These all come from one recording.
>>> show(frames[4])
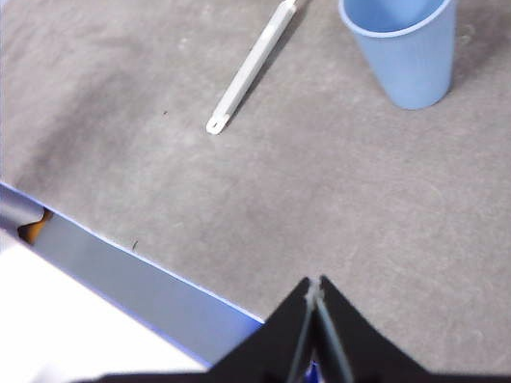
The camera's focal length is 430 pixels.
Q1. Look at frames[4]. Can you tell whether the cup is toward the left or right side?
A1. Right

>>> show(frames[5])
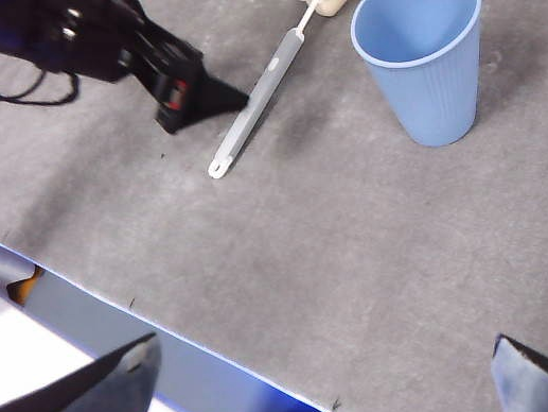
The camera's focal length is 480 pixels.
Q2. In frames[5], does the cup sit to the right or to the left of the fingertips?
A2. Right

